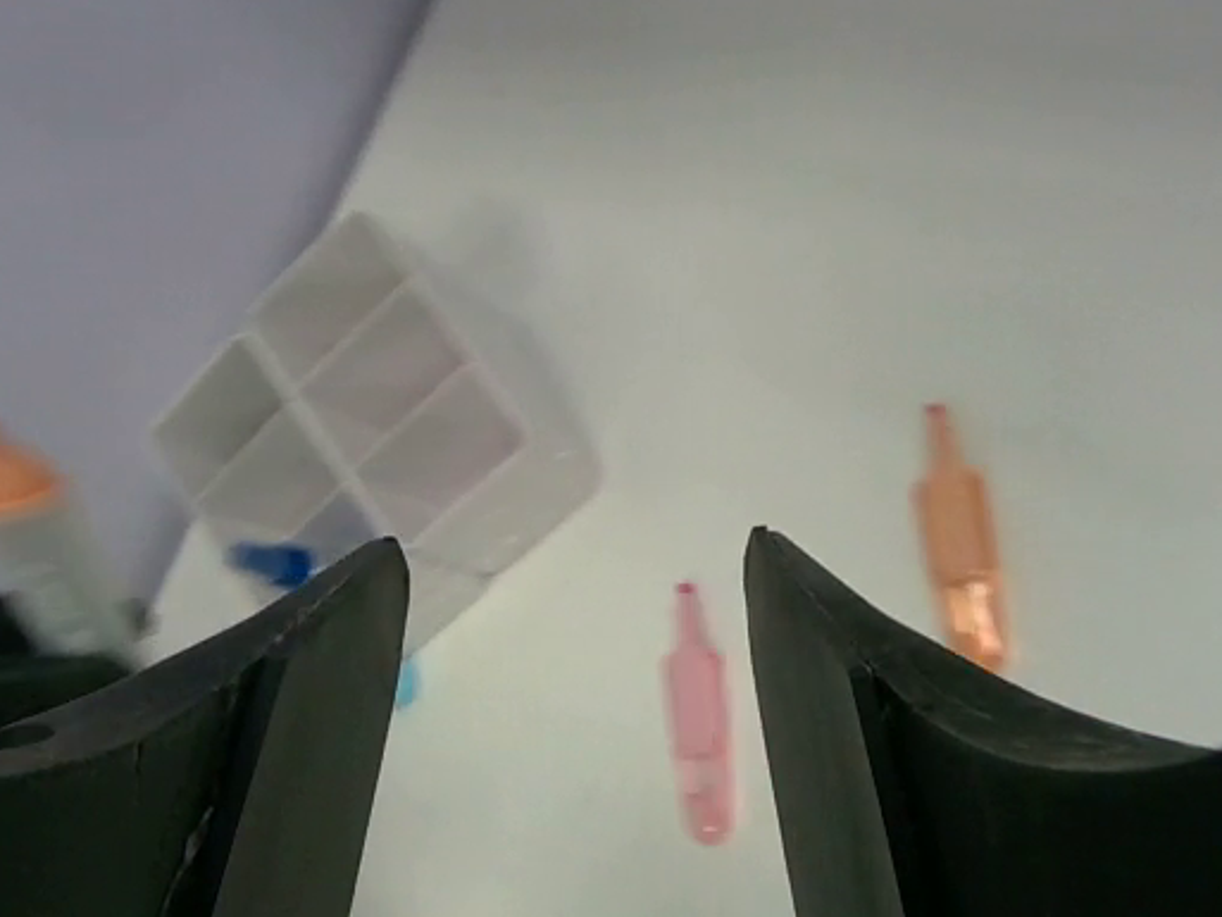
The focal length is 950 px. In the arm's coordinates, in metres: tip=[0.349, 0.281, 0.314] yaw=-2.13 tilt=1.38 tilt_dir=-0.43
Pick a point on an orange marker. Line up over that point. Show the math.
Orange marker: pixel (954, 510)
Going straight down, the gripper lands at: (1017, 757)
Gap right in the picture ≈ -0.002 m
Gap up in the picture ≈ 0.096 m
Picture right, in the arm's axes = (cos(yaw), sin(yaw)) = (cos(-2.13), sin(-2.13)) = (-0.531, -0.848)
Picture up, in the arm's axes = (-sin(yaw), cos(yaw)) = (0.848, -0.531)
Move = gap right * picture right + gap up * picture up = -0.002 * (-0.531, -0.848) + 0.096 * (0.848, -0.531) = (0.082, -0.049) m
Goal = tip + move = (0.349, 0.281) + (0.082, -0.049) = (0.431, 0.232) m
Distance to move = sqrt(0.082^2 + (-0.049)^2) = 0.096 m
Already lined up (within 0.02 m)? 0.096 >= 0.02, so no
